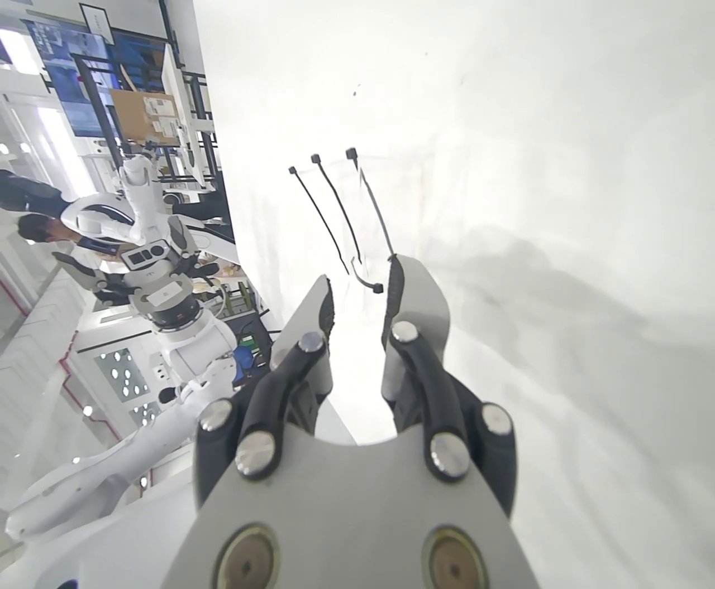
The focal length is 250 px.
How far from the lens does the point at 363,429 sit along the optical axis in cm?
28.5

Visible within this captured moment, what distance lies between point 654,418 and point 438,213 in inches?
4.26

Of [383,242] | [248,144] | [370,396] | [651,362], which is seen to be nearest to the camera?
[651,362]

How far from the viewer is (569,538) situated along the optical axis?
0.374 feet

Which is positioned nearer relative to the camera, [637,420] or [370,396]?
[637,420]

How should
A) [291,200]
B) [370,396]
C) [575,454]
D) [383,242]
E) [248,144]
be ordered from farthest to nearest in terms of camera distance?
[248,144], [291,200], [370,396], [383,242], [575,454]

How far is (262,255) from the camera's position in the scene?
49.8 centimetres

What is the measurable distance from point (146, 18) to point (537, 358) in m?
5.231

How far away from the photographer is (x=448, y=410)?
0.207 feet

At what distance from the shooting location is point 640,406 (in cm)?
8.2

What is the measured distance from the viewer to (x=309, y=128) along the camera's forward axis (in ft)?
0.689

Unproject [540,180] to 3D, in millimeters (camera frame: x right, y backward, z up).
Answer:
(60, -89, 35)

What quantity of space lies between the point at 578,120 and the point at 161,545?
661 millimetres

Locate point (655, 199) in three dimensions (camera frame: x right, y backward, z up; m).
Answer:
(0.078, -0.068, 0.021)

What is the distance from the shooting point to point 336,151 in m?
0.187

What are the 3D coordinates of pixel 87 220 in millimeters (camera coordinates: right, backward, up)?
(-1305, -1141, 268)

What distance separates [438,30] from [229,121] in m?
0.437

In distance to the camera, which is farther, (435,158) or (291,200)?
(291,200)

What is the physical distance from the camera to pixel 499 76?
9.0 cm

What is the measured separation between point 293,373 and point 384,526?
1.58 inches

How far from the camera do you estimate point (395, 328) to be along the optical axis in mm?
82

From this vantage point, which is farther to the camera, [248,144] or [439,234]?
[248,144]

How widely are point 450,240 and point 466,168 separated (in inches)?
1.34
